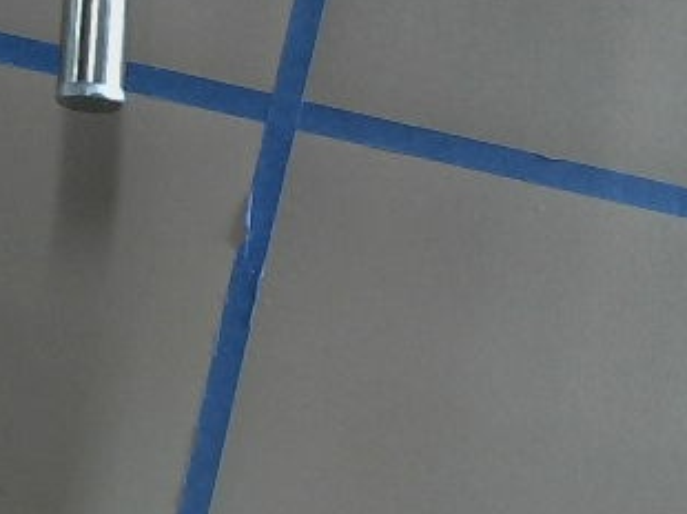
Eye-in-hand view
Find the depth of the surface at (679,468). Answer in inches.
13.8 in
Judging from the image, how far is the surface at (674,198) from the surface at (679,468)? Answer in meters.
0.089 m
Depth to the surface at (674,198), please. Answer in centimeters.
35.0 cm
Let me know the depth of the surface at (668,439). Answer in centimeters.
35.0 cm
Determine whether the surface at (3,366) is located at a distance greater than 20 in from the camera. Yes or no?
no
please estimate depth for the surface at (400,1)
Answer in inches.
13.3 in
